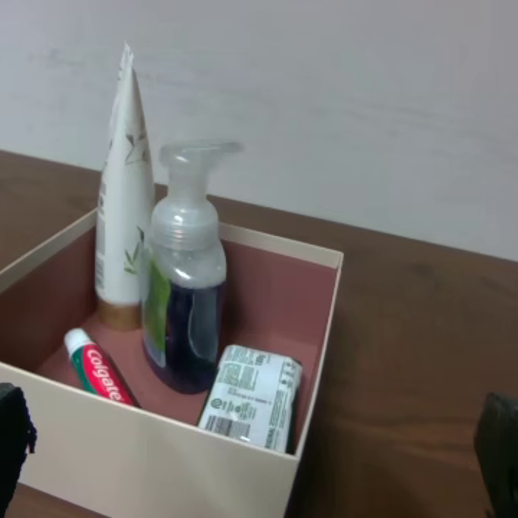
Quick sanity check: is the small Colgate toothpaste tube at 101,377 closer than 91 mm to the end effector tips? Answer yes or no.
No

Please tell me if, in the camera image, the end effector must shift up or down to be aimed at the container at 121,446.
Down

how far is the tall white tube at 121,187 away from the gripper tips
[mm]
235 mm

how far sideways is the container from the tool tip
[mm]
Left by 54 mm

how far in front of the tool tip is the container, along the approach
[mm]
75 mm

Give the depth of the green-and-white packet relative to the camera. [mm]
288 mm

Which way, and how far, should the hand shift sideways to be centered on the green-and-white packet, in mm?
Right by 2 mm

